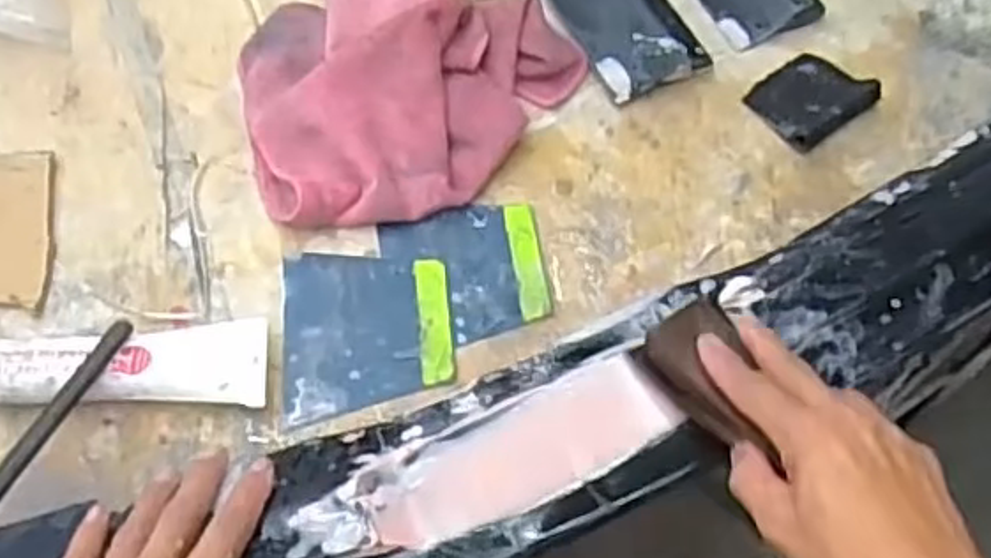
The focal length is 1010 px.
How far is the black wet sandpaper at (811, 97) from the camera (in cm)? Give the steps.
Opposite edges: (784, 141), (875, 78)
Actual span ~ 7.6 cm
Apparent span = sqrt((875 - 784)**2 + (141 - 78)**2) = 111 px
Distance = focal length * actual span / apparent span = 1010 * 7.6 / 111 = 69.2 cm
